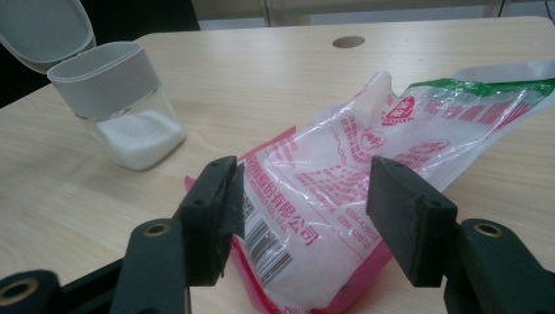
[request] What's the physical length of the white container at pixel [105, 81], in millimeters? Number only.
[reply] 124
[request] Width of the white container at pixel [105, 81] please. Answer in millimeters. Number only.
[reply] 73
